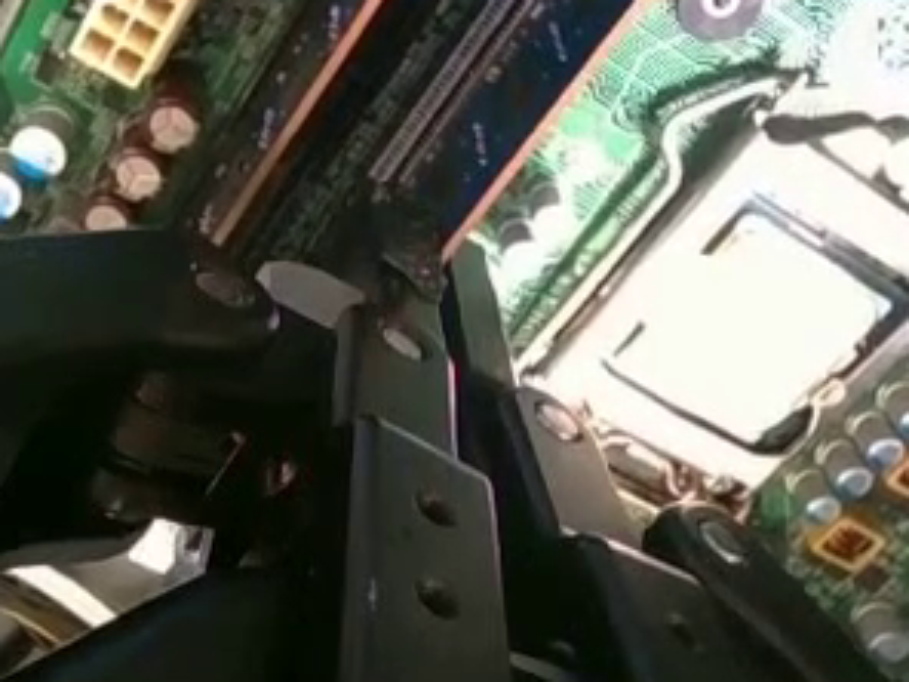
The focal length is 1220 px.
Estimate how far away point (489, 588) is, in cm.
8.8
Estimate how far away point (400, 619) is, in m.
0.080
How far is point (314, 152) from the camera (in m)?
0.166
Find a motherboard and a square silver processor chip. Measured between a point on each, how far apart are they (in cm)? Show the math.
Motherboard: at (781, 219), depth ~ 18.0 cm
Square silver processor chip: at (787, 281), depth ~ 18.5 cm
Offset in the image plane ~ 0.9 cm
Depth offset = 18.5 - 18.0 = 0.5 cm
Total distance = sqrt(offset in the image plane**2 + depth offset**2) = sqrt(0.9**2 + 0.5**2) = 1.0 cm
